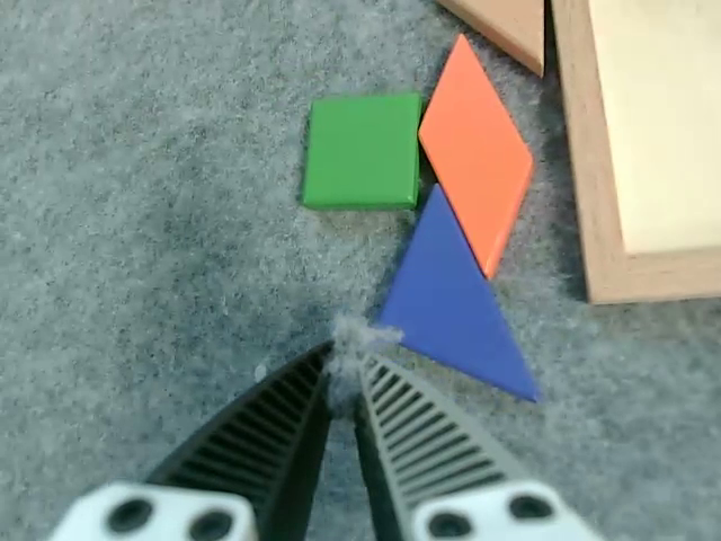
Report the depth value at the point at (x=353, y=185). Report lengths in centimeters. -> ~15.5 cm
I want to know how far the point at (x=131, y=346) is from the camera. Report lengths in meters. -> ~0.184 m
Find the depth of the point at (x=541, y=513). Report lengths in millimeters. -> ~77 mm
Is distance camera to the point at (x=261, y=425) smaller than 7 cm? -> No
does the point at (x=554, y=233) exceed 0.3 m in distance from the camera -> No
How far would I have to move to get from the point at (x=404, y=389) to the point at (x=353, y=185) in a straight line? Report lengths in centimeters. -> ~7.1 cm
